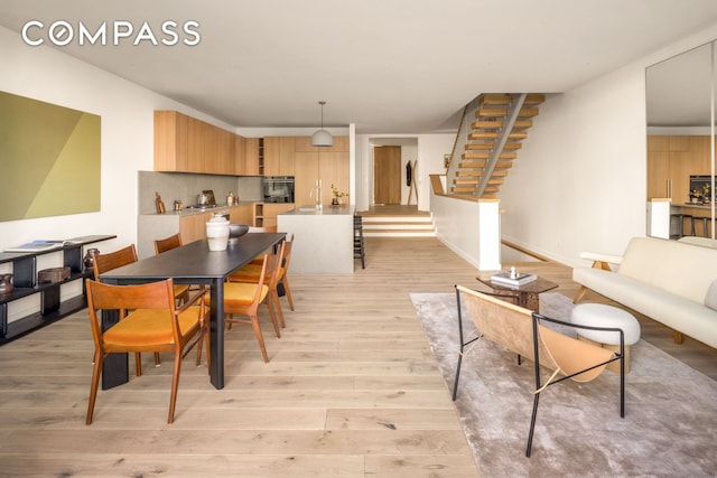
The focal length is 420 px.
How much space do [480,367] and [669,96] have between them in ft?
12.3

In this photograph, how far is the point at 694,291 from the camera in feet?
10.5

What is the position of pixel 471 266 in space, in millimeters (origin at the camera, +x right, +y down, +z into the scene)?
(1737, 432, 6445)

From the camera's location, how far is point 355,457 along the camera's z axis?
1.91 meters

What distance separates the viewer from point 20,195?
385cm

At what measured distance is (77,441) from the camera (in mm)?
2027

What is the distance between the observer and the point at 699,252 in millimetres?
3371

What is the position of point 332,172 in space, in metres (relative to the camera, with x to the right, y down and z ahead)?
(-0.60, -1.50, 9.47)

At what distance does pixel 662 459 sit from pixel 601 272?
97.7 inches

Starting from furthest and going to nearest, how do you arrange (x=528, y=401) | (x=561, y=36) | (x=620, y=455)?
(x=561, y=36)
(x=528, y=401)
(x=620, y=455)

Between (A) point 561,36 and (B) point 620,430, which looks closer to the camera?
(B) point 620,430

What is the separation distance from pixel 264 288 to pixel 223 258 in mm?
393

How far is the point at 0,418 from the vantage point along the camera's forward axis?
2.23 metres

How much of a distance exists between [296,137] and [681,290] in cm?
772

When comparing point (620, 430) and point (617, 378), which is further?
point (617, 378)

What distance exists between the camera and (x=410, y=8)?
3318 mm

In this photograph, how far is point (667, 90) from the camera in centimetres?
442

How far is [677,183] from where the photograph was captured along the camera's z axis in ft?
14.2

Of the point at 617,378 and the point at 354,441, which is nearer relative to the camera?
the point at 354,441

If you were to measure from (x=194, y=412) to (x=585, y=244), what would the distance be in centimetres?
554

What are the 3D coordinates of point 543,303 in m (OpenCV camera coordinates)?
(1.95, 0.68, 4.40)

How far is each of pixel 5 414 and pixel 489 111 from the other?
691 cm

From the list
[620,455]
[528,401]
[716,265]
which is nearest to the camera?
[620,455]
